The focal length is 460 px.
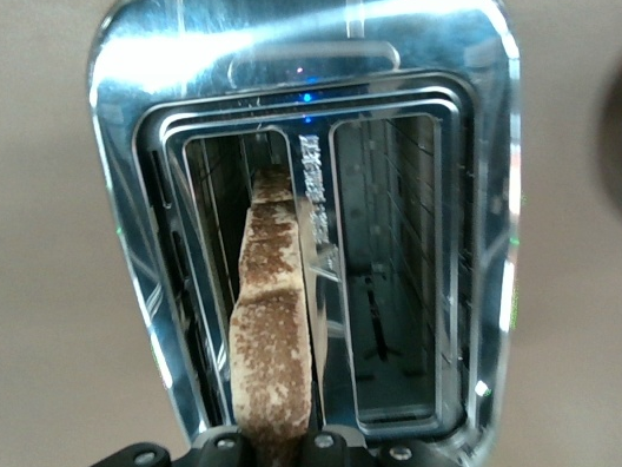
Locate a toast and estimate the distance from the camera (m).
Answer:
(271, 337), 0.134 m

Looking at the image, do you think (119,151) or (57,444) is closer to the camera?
(119,151)

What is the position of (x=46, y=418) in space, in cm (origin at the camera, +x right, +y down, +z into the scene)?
(-26.0, 18.1, 44.7)

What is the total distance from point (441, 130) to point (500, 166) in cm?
2.7

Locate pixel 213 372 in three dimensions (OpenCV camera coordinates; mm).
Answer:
(-43, 62, 203)

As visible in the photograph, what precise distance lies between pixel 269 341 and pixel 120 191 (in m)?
0.084

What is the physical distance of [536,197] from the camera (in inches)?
14.01

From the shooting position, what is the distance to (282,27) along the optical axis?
0.480ft

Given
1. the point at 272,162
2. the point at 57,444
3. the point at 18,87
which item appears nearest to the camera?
the point at 272,162

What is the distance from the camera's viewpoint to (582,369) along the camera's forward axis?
41.9 centimetres

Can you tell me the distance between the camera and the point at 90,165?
13.79 inches

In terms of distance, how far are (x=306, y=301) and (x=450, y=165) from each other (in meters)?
0.074

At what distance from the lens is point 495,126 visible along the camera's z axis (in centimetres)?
16.0

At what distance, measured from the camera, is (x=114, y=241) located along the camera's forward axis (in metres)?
0.373

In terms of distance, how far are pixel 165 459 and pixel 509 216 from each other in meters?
0.144

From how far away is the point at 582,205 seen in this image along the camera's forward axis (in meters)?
0.358

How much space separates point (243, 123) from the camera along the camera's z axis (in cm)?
16.0

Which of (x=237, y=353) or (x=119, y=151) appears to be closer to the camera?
(x=237, y=353)
